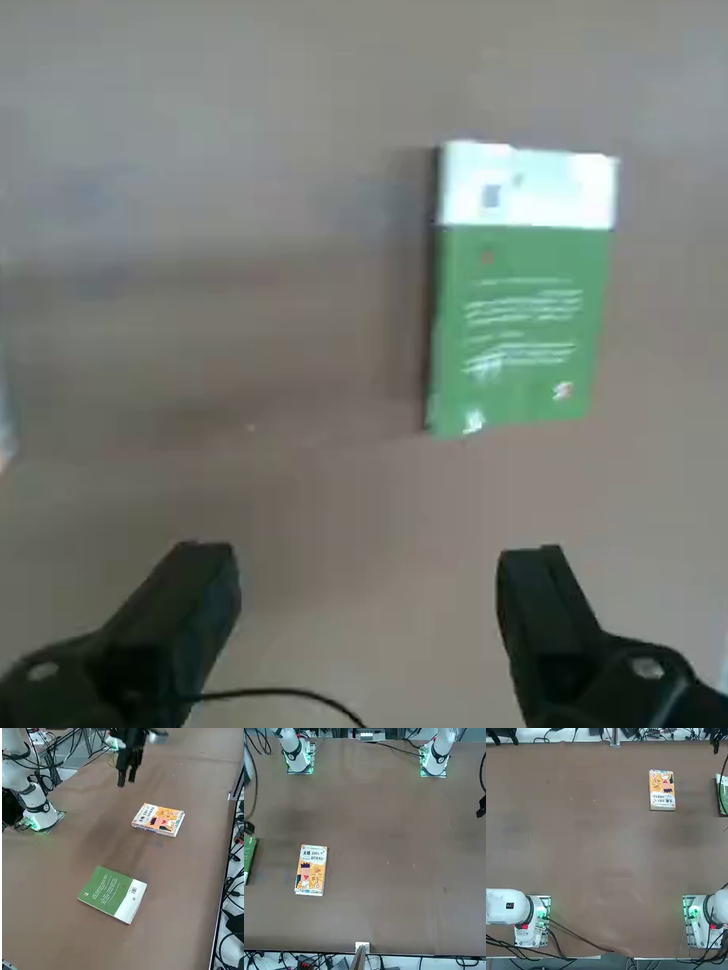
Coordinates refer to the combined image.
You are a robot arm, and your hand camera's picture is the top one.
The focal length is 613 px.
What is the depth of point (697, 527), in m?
0.728
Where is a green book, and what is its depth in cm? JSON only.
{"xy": [524, 289], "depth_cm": 53.1}
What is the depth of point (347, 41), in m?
0.441
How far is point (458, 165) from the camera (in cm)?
47.1
